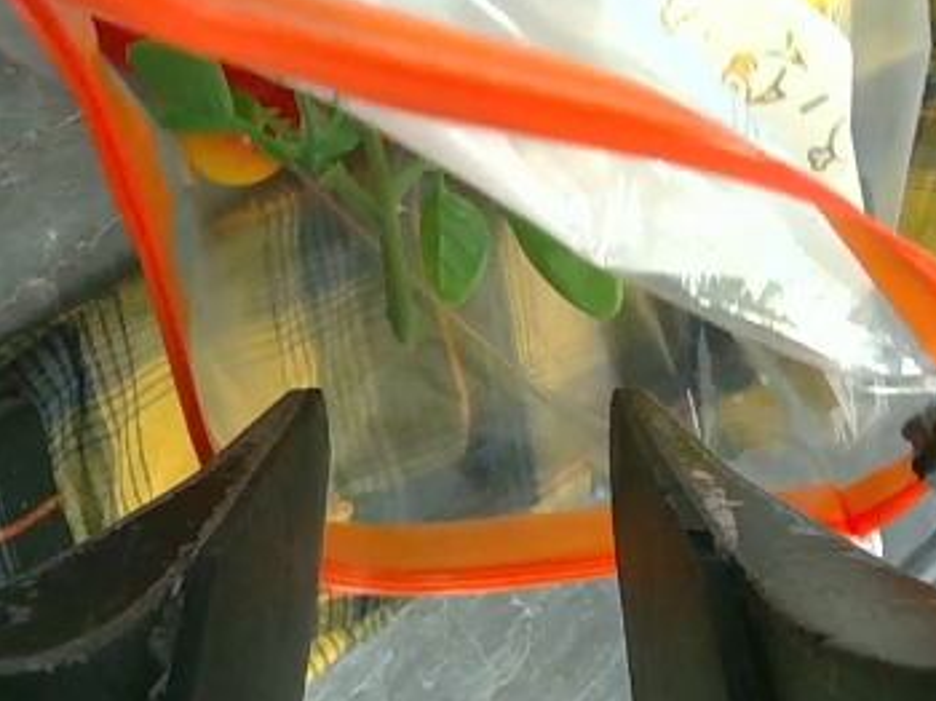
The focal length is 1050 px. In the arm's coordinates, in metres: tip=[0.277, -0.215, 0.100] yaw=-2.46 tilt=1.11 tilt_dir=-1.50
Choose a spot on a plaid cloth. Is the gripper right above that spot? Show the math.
Plaid cloth: at (57, 437)
Where the gripper would land: (148, 362)
Gap right in the picture ≈ -0.020 m
Gap up in the picture ≈ -0.012 m
Picture right, in the arm's axes = (cos(yaw), sin(yaw)) = (cos(-2.46), sin(-2.46)) = (-0.777, -0.630)
Picture up, in the arm's axes = (-sin(yaw), cos(yaw)) = (0.630, -0.777)
Move = gap right · picture right + gap up · picture up = -0.020 · (-0.777, -0.630) + (-0.012) · (0.630, -0.777) = (0.008, 0.022) m
Target = tip + move = (0.277, -0.215) + (0.008, 0.022) = (0.285, -0.193) m
Distance to move = √(0.008² + 0.022²) = 0.023 m
Lined up (within 0.02 m)? 0.023 ≥ 0.02, so no
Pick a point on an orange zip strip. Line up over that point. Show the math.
Orange zip strip: at (386, 57)
Where the gripper would land: (148, 362)
Gap right in the picture ≈ -0.045 m (as if seen from straight overhead; perspective puts the point's pixel right of the landing spot)
Gap up in the picture ≈ 0.042 m
Picture right, in the arm's axes = (cos(yaw), sin(yaw)) = (cos(-2.46), sin(-2.46)) = (-0.777, -0.630)
Picture up, in the arm's axes = (-sin(yaw), cos(yaw)) = (0.630, -0.777)
Move = gap right · picture right + gap up · picture up = -0.045 · (-0.777, -0.630) + 0.042 · (0.630, -0.777) = (0.061, -0.004) m
Target = tip + move = (0.277, -0.215) + (0.061, -0.004) = (0.338, -0.219) m
Distance to move = √(0.061² + (-0.004)²) = 0.061 m
Lined up to begin with (within 0.02 m)? 0.061 ≥ 0.02, so no
